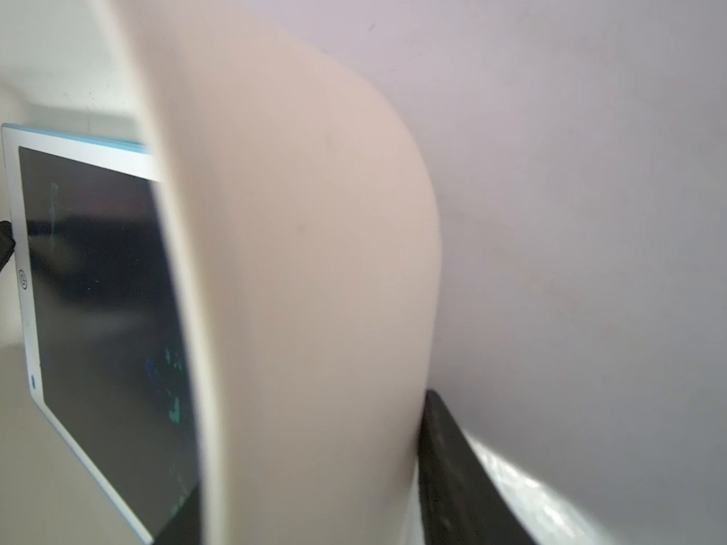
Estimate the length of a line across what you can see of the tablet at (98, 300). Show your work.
Real size ≈ 18.9 cm
Edge pixels: (78, 135), (126, 520)
Apparent size = √((126 - 78)² + (520 - 135)²) = 388 px
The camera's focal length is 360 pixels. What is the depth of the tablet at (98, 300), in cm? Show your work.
Distance from the camera = focal length × real size / apparent size = 360 × 18.9 / 388 = 17.5 cm
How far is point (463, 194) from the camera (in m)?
0.087
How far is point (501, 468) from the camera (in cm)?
9.0
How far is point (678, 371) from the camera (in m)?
0.069
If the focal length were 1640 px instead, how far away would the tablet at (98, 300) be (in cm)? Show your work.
Distance from the camera = focal length × real size / apparent size = 1640 × 18.9 / 388 = 79.9 cm
